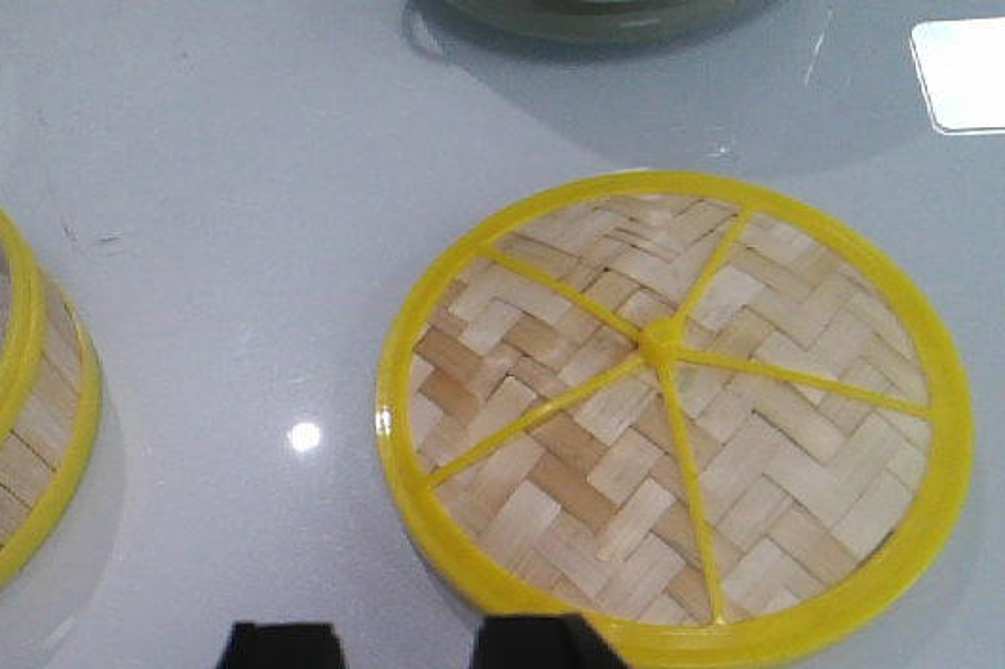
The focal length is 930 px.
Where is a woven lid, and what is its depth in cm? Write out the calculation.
Location: (673, 409)
Endpoints: (401, 314), (953, 524)
Size in the image = sqrt((953 - 401)^2 + (524 - 314)^2) = 591 px
Physical size: about 21.9 cm
Depth = focal length * physical size / size in the image = 930 * 21.9 / 591 = 34.5 cm
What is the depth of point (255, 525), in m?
0.380
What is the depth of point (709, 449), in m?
0.332
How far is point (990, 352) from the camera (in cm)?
37.5
